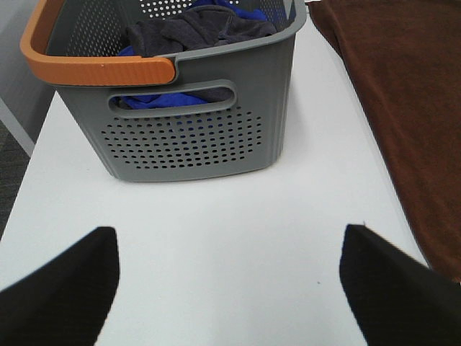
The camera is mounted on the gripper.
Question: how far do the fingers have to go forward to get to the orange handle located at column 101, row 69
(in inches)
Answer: 8.1

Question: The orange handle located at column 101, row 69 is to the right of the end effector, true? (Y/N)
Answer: N

